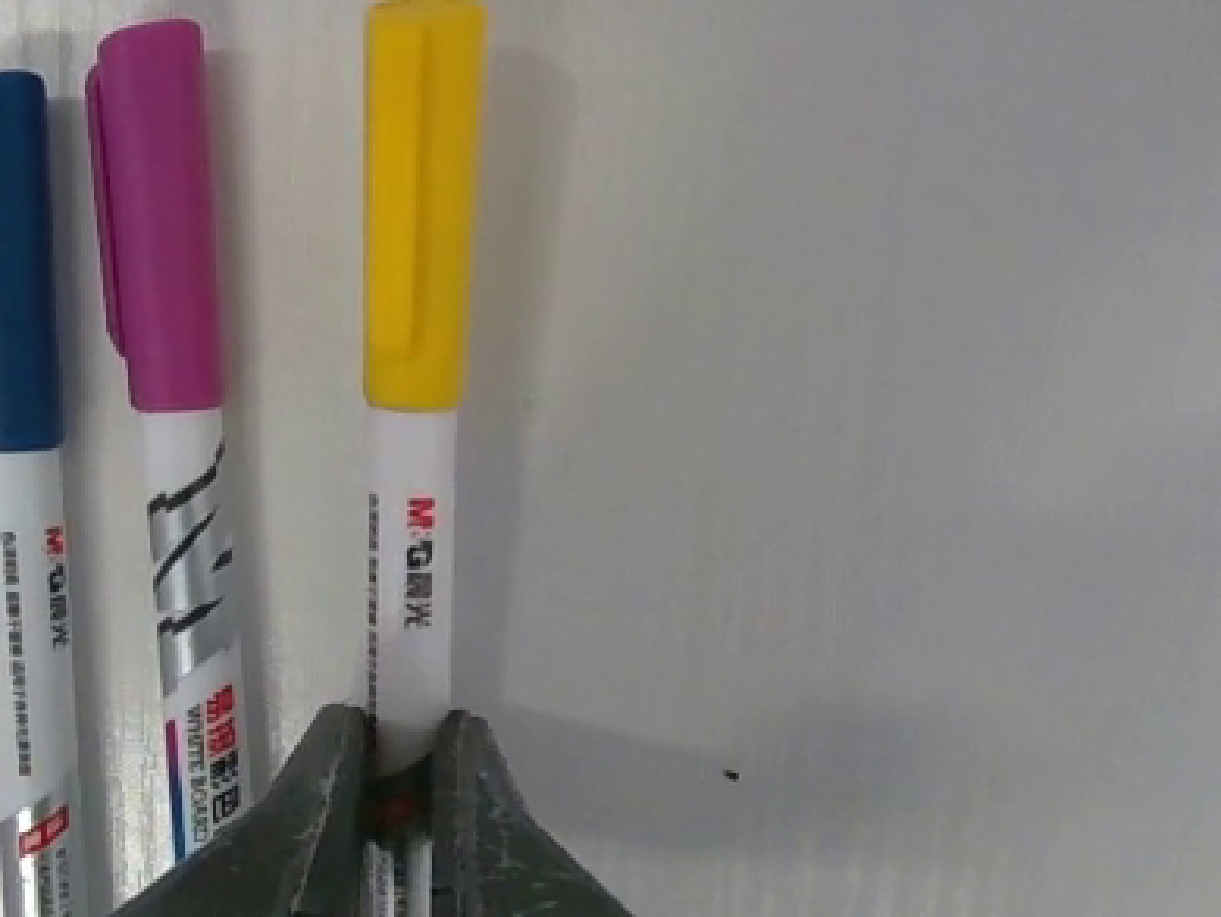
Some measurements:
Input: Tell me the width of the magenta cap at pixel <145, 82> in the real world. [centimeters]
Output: 1.3
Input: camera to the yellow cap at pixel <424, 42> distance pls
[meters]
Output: 0.119
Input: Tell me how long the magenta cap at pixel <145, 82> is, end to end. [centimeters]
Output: 4.1
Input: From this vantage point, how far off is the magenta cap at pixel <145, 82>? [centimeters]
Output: 13.3
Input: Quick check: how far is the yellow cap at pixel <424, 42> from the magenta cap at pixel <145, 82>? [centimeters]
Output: 3.4
